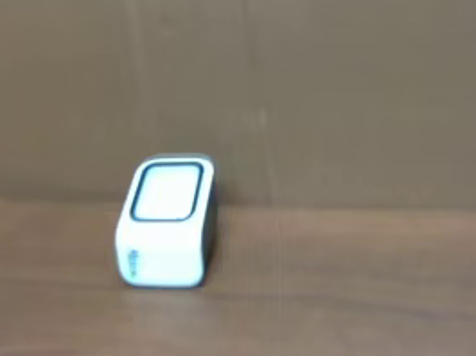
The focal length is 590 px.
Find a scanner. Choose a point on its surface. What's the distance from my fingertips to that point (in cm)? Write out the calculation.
Where the fingertips would meet: pixel (212, 317), depth: about 9.5 cm
Scanner: pixel (169, 220), depth: about 58.9 cm
Ahead = object depth - fingertip depth = 58.9 - 9.5 = 49.4 cm
Right of the fingertips: about -4.4 cm
Down from the fingertips: about 8.3 cm
Distance = sqrt(ahead^2 + right^2 + down^2) = sqrt(49.4^2 + (-4.4)^2 + 8.3^2) = 50.3 cm
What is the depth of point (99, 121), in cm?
75.2
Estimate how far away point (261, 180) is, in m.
0.71
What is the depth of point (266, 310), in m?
0.54
